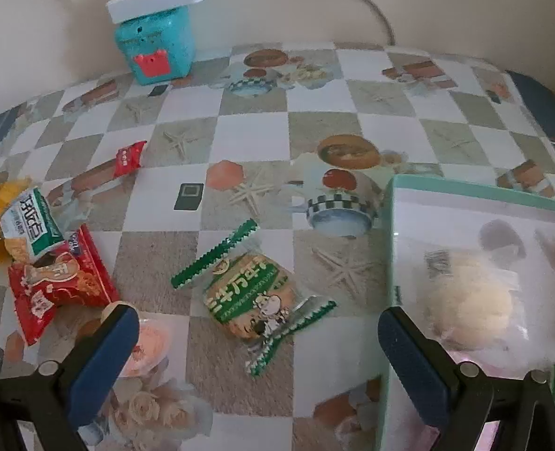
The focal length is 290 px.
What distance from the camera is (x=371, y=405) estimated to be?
0.141 metres

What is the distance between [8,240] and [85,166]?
11.1 centimetres

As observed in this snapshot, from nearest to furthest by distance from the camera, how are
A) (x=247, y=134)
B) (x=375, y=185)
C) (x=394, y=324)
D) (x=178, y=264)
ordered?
(x=394, y=324)
(x=178, y=264)
(x=375, y=185)
(x=247, y=134)

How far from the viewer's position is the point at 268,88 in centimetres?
27.7

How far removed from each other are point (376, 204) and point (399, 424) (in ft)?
0.500

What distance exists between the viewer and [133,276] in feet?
0.609

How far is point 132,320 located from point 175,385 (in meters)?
0.088

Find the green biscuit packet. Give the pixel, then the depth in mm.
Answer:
(251, 295), 156 mm

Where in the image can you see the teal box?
[156, 44]

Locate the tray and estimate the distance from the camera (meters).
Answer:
[392,248], 0.157 meters

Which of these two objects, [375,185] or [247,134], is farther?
[247,134]

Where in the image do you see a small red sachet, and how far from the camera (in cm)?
(129, 158), 21.9 cm

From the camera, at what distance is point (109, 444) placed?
0.413ft

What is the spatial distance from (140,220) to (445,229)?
23.3cm

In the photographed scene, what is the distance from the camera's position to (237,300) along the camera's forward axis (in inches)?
6.11

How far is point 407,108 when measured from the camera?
0.258 meters

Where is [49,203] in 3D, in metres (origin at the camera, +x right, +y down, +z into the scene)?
(-0.226, -0.022, 0.221)

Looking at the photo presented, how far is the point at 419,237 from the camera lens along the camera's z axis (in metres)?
0.187

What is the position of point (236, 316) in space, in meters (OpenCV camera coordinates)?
(-0.022, 0.050, 0.151)

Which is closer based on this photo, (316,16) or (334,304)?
(334,304)

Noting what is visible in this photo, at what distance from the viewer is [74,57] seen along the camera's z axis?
0.989 ft
